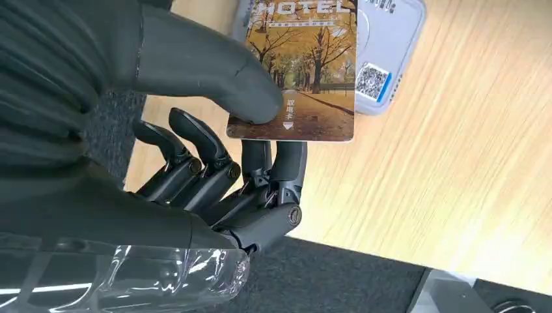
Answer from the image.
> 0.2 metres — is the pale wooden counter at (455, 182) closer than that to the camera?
nope
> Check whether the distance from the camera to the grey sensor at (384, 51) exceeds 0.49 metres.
nope
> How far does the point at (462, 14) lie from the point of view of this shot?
0.230 metres from the camera.
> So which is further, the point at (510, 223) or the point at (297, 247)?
The point at (297, 247) is farther.
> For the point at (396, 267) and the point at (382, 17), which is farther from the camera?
the point at (396, 267)
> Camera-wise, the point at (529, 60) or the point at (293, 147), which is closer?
Looks like the point at (293, 147).
